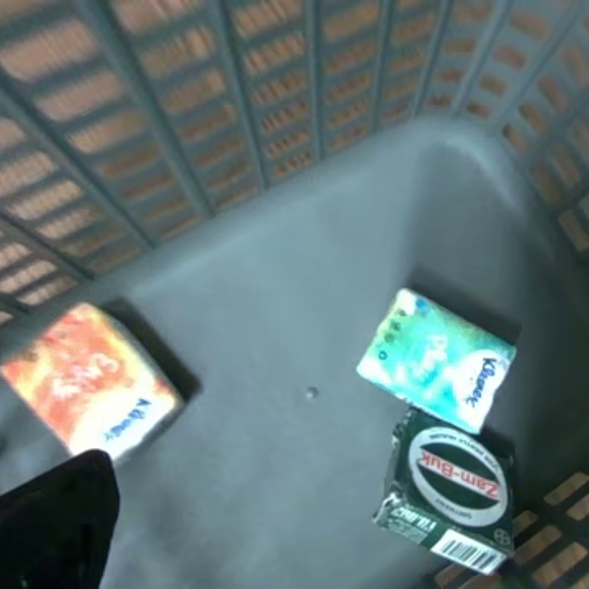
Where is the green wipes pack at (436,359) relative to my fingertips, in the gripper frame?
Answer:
1.4 inches right / 3.3 inches down / 6.7 inches forward
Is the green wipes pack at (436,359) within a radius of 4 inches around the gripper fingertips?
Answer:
No
